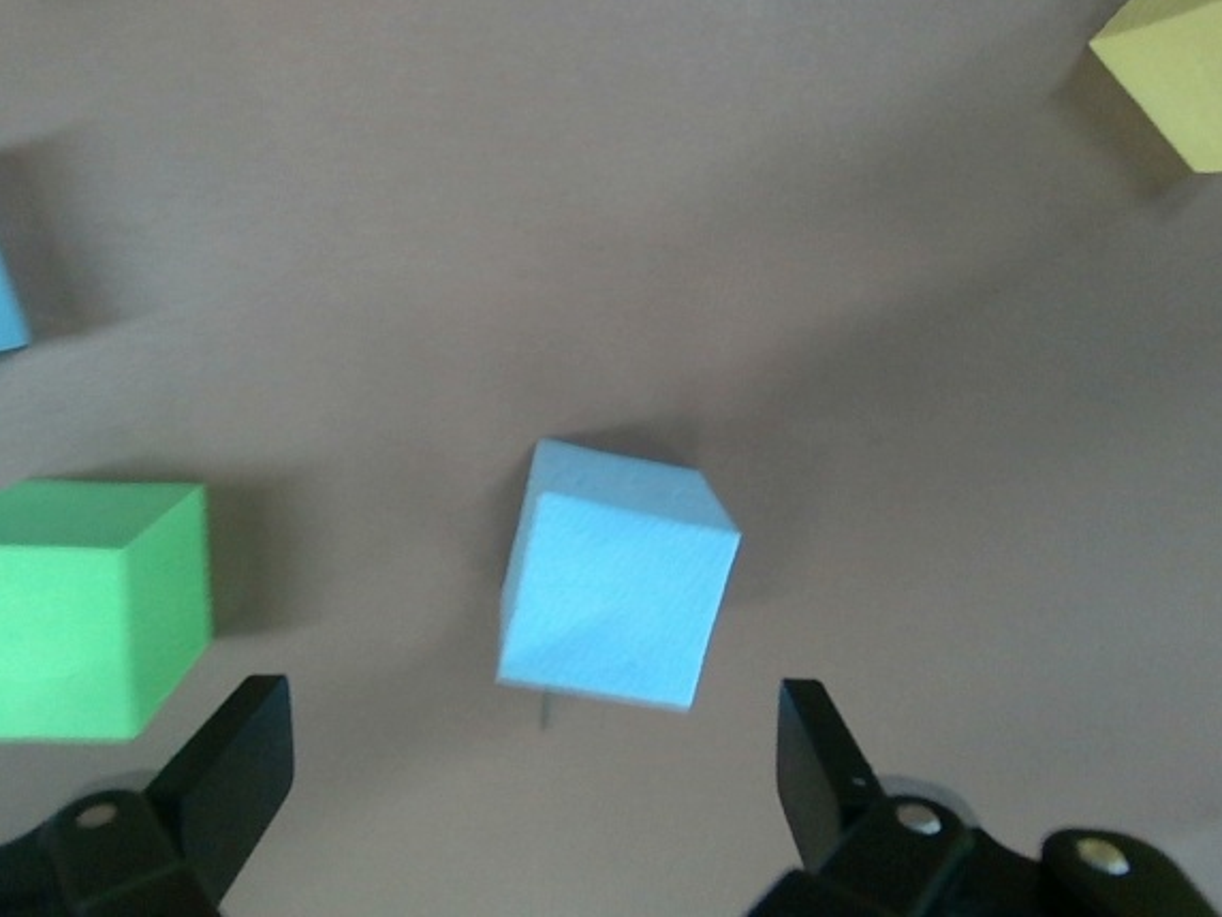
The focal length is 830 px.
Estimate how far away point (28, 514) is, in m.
0.25
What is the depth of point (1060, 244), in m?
0.28
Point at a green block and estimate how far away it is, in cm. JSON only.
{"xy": [54, 605], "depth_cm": 22.7}
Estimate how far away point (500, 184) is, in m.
0.27
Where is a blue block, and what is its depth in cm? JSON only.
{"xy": [624, 552], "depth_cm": 23.5}
